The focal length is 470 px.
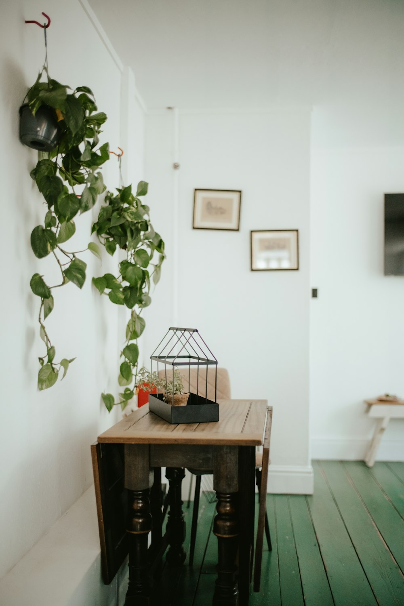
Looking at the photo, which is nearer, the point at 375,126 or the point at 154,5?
the point at 154,5

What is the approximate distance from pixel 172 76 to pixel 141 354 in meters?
1.91

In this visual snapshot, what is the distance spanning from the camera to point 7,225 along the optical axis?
1.59 meters

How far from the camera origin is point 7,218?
5.22ft

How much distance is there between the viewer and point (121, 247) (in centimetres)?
248

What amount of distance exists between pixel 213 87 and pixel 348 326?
2368mm

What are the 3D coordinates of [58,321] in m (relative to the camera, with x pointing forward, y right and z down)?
(2.02, -0.61, 0.08)

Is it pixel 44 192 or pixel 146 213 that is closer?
pixel 44 192

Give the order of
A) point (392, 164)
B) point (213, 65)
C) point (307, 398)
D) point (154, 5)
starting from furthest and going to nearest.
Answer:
point (392, 164) > point (307, 398) > point (213, 65) > point (154, 5)

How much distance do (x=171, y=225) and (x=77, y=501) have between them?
80.6 inches

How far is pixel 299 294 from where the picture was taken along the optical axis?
137 inches

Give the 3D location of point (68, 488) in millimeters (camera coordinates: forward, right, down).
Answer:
(2131, -599, 831)

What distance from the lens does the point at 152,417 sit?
2.00 m

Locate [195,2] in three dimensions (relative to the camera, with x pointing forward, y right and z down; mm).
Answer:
(2330, -33, -1476)

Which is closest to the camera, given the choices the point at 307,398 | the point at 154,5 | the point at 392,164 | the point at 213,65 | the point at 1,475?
the point at 1,475

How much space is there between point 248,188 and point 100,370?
1.80 meters

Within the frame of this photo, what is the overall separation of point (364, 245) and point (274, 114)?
1520 mm

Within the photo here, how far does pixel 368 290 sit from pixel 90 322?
2817mm

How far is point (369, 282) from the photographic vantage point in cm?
432

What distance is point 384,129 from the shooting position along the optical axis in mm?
3881

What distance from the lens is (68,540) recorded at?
184 centimetres

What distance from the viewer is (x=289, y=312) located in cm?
349
